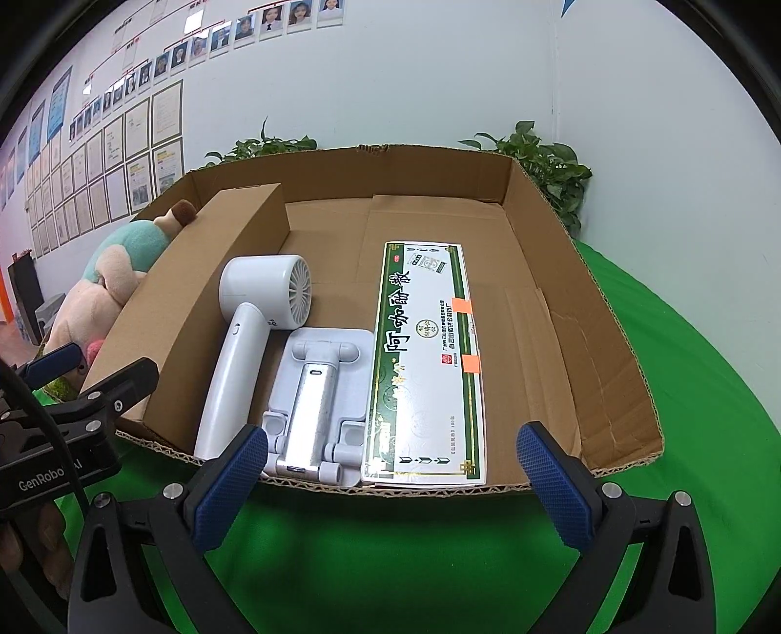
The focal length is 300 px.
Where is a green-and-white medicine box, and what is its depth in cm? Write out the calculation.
Position in the image: (425, 361)
Opposite edges: (374, 364), (481, 364)
Size in pixels = 481 − 374 = 107 px
Physical size ≈ 6.2 cm
Distance from the camera = focal length × physical size ÷ size in pixels = 300 × 6.2 ÷ 107 = 17.4 cm
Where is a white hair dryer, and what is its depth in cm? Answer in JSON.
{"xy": [244, 342], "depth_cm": 17.8}
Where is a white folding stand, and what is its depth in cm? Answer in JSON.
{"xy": [318, 390], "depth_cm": 17.4}
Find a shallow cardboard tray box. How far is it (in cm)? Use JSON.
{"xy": [576, 273], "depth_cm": 19.1}
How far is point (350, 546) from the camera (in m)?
0.131
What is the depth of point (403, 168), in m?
0.329
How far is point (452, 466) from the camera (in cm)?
13.5
